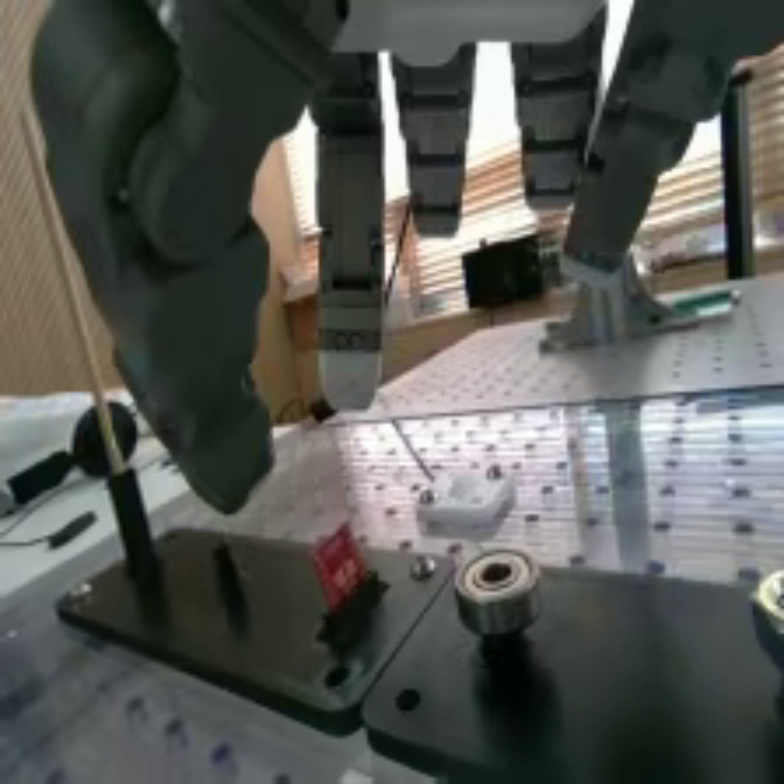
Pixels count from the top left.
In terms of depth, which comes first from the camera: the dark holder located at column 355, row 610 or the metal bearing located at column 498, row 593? metal bearing
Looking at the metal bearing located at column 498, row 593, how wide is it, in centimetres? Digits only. 2.0
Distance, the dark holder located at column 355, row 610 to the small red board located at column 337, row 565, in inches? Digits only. 0.5
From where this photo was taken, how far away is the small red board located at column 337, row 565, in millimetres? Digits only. 167
